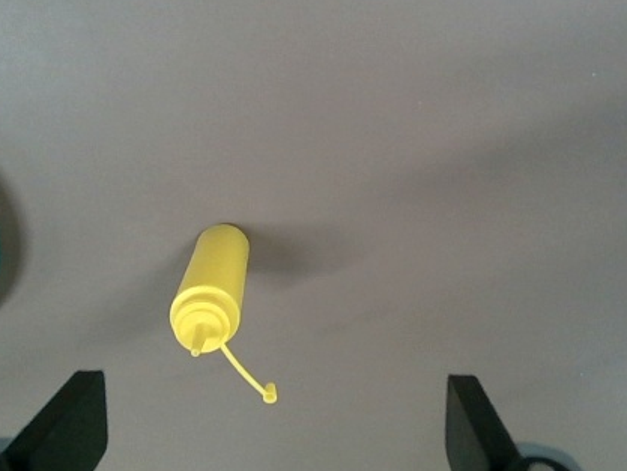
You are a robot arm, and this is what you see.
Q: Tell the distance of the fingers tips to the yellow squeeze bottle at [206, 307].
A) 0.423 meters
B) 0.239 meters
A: B
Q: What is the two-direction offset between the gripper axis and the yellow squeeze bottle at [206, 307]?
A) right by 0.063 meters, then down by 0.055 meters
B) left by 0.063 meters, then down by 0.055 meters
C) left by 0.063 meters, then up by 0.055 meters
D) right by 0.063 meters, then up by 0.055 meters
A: B
